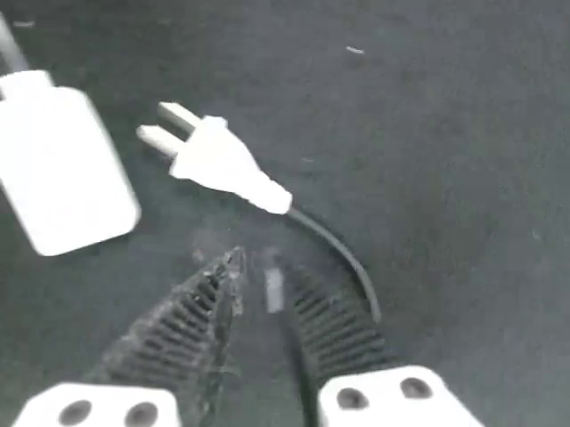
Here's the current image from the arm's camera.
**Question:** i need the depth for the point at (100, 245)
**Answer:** Approximately 0.152 m.

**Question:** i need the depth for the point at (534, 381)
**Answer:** Approximately 0.215 m.

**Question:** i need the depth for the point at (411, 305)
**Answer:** Approximately 0.187 m.

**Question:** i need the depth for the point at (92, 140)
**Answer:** Approximately 0.130 m.

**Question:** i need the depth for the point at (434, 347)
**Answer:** Approximately 0.196 m.

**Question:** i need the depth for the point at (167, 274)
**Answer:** Approximately 0.160 m.

